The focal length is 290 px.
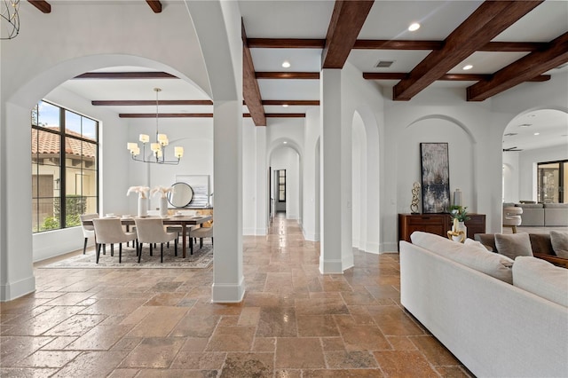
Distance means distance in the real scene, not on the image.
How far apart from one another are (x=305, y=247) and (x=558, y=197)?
1223cm

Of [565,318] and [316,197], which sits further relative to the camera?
[316,197]

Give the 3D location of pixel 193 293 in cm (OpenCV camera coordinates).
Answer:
(-109, 125, 344)

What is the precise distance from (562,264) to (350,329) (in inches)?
100

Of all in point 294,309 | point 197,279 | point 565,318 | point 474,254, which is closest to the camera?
point 565,318

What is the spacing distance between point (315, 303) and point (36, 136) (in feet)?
19.4

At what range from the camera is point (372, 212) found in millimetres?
5734

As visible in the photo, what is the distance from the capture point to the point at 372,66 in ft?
15.9

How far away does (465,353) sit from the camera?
1.92 meters

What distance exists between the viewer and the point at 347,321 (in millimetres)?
2668

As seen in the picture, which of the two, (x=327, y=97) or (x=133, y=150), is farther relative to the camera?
(x=133, y=150)

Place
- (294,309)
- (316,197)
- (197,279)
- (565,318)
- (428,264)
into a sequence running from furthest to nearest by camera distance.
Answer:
(316,197) → (197,279) → (294,309) → (428,264) → (565,318)

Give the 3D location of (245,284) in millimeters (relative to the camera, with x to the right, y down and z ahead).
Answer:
(-500, 1236, 3727)

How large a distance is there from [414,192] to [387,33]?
3265 mm

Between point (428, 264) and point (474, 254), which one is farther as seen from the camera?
point (428, 264)

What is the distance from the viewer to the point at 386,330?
8.21 ft

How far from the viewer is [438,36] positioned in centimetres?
384

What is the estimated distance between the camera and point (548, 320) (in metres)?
1.32

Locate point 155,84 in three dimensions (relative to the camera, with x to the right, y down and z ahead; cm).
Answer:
(-251, -204, 563)

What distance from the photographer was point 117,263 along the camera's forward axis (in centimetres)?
493

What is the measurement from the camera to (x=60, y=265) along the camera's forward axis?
476 cm

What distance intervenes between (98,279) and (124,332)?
195 cm

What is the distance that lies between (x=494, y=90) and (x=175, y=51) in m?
5.41
